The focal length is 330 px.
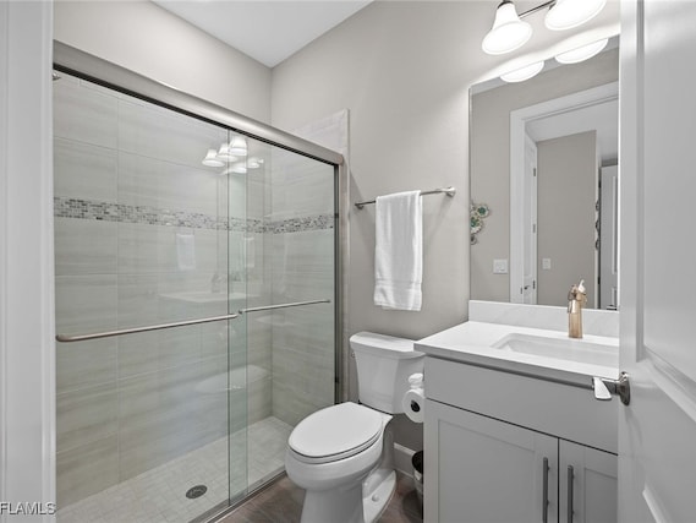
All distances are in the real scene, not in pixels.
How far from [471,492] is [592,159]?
4.16ft

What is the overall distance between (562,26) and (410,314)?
136 centimetres

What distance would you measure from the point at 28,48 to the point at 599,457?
4.65ft

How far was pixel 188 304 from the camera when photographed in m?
1.56

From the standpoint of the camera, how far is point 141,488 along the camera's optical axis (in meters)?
1.53

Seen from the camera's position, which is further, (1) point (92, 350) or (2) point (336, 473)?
(1) point (92, 350)

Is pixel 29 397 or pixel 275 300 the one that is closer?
pixel 29 397

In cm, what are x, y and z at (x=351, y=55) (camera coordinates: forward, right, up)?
(203, 3, 126)

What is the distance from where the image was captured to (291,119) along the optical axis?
95.7 inches

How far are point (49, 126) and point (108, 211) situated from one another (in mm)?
918

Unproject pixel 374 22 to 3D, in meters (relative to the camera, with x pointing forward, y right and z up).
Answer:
(1.91, 0.16, 1.38)

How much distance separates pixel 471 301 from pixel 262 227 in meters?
1.12

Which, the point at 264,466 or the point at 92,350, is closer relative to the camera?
the point at 92,350

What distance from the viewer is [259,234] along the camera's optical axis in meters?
1.76

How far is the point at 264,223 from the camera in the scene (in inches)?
69.9

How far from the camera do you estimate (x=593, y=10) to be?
44.8 inches

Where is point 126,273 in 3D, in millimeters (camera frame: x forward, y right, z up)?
(1429, -921, -51)

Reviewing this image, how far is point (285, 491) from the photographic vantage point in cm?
165

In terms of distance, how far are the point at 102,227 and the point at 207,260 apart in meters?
0.41

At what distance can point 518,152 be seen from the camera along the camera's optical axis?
1414 mm

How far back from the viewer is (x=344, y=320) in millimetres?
2071

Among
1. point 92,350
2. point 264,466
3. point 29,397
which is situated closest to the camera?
point 29,397

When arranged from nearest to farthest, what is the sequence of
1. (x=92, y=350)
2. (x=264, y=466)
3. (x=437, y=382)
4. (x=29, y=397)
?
(x=29, y=397) < (x=437, y=382) < (x=92, y=350) < (x=264, y=466)
